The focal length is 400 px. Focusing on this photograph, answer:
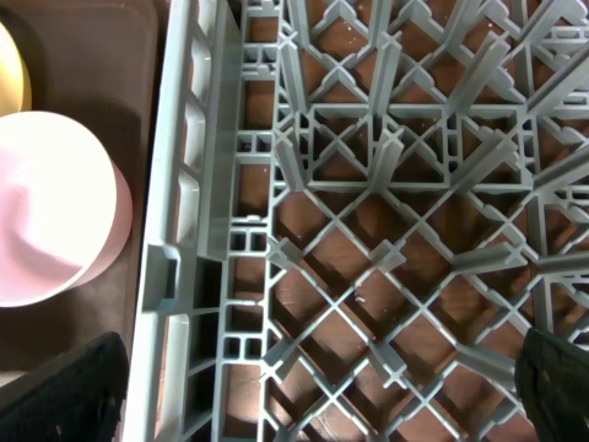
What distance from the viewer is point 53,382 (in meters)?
0.073

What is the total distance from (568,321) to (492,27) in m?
0.211

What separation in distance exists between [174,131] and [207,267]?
90mm

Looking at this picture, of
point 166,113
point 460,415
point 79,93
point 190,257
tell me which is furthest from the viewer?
point 79,93

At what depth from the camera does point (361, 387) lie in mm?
255

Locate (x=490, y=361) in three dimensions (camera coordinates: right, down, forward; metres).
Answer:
(0.095, 0.068, 0.188)

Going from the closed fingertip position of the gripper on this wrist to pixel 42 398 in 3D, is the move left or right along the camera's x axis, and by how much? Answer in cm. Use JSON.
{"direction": "left", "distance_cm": 4.8}

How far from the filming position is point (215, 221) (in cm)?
23.7

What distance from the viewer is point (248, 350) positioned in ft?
0.832

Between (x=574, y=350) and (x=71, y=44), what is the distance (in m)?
0.374

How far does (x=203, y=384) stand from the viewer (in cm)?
24.5

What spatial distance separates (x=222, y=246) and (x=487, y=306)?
17.6 centimetres

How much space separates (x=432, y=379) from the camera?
24.0 cm

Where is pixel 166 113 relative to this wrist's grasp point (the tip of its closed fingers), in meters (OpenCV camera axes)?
(-0.065, -0.085, 0.096)

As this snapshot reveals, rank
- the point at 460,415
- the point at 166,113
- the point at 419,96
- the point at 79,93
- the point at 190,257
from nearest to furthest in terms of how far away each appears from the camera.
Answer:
the point at 166,113, the point at 190,257, the point at 460,415, the point at 419,96, the point at 79,93

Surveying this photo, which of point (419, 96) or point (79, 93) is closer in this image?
point (419, 96)

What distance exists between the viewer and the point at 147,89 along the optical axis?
0.306 m

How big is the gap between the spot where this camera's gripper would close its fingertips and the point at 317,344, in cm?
17.5

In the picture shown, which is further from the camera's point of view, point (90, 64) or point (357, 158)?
point (90, 64)

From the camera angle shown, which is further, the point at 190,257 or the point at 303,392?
the point at 303,392

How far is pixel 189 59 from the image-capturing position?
0.204 metres

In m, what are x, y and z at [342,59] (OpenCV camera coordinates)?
(0.036, -0.118, 0.289)

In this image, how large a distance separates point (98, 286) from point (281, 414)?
15.2 centimetres

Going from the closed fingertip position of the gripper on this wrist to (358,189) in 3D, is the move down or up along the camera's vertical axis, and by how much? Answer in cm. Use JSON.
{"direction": "up", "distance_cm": 5.5}

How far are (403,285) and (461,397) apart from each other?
0.081 m

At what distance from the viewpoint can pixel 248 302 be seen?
10.18 inches

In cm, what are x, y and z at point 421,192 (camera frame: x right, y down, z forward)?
(8.5, -1.9, 26.0)
